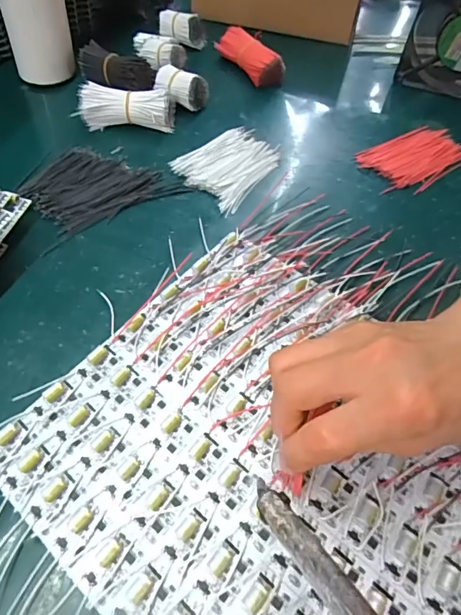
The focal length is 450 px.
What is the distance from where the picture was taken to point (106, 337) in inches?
12.18

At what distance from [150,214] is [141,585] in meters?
0.266

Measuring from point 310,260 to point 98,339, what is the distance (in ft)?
0.568

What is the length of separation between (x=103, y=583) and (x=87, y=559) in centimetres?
1.4

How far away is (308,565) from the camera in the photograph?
18.1cm

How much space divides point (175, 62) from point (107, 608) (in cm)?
48.8

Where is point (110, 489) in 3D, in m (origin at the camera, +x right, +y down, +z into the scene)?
(-0.068, 0.100, 0.256)

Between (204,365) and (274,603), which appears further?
(204,365)

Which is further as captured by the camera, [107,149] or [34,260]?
[107,149]

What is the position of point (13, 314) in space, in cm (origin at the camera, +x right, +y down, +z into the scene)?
(-15.5, 0.4, 31.0)

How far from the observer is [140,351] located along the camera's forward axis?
11.93 inches

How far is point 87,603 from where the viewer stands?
22.6 cm

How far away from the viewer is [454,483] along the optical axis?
277 mm

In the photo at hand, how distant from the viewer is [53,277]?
0.331m

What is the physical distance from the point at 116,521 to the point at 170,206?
0.247 meters

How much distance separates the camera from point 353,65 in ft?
1.713

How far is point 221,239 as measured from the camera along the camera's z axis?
360mm

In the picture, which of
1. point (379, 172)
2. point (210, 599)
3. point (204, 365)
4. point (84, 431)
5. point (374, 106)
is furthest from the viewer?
point (374, 106)

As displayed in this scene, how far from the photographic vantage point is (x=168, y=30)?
51.9cm

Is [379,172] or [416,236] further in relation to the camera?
[379,172]

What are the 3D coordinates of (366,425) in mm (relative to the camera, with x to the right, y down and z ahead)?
(60, 51, 211)

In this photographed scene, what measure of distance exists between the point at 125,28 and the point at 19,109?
0.191 metres

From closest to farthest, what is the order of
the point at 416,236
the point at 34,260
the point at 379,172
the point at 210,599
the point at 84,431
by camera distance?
1. the point at 210,599
2. the point at 84,431
3. the point at 34,260
4. the point at 416,236
5. the point at 379,172
